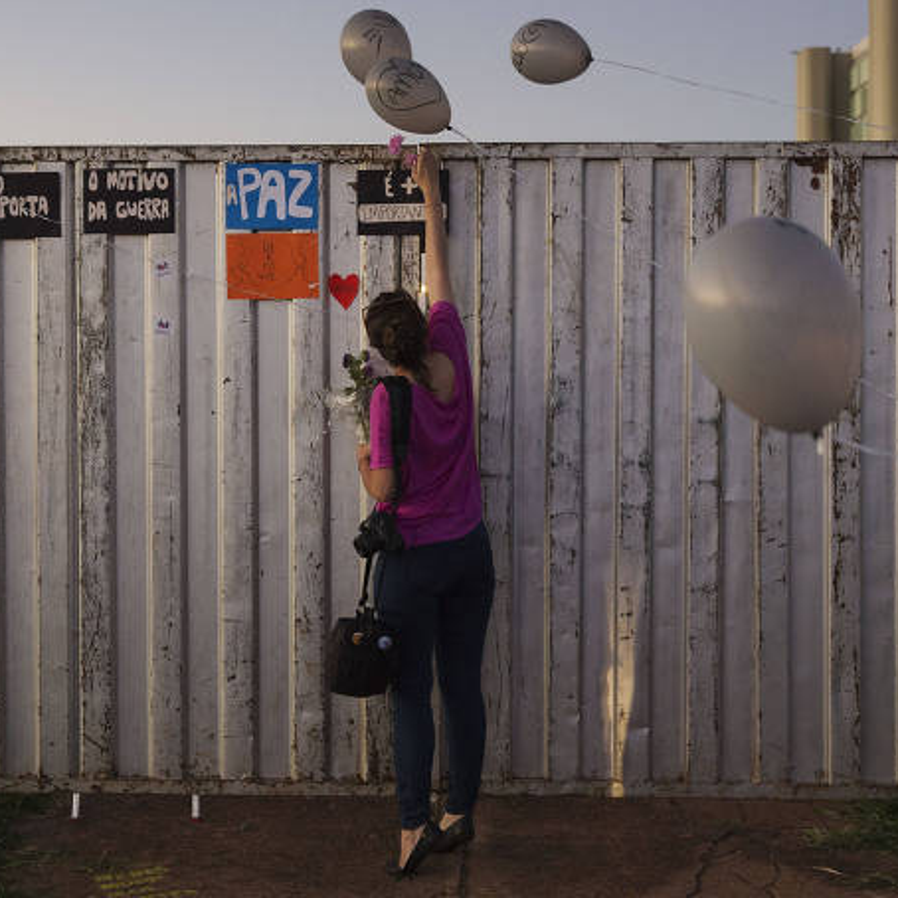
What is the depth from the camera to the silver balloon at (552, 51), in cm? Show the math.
Edges: (510, 51), (592, 52)
Real size across the line of sight ≈ 35.3 cm
Size in the image = √((592 - 510)² + (52 - 51)²) = 82 px
Focal length ≈ 1070 px
Depth = focal length · real size / size in the image = 1070 · 35.3 / 82 = 460.6 cm
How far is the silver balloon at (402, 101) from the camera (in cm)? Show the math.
Edges: (365, 95), (447, 96)
Real size across the line of sight ≈ 29.4 cm
Size in the image = √((447 - 365)² + (96 - 95)²) = 82 px
Depth = focal length · real size / size in the image = 1070 · 29.4 / 82 = 383.6 cm
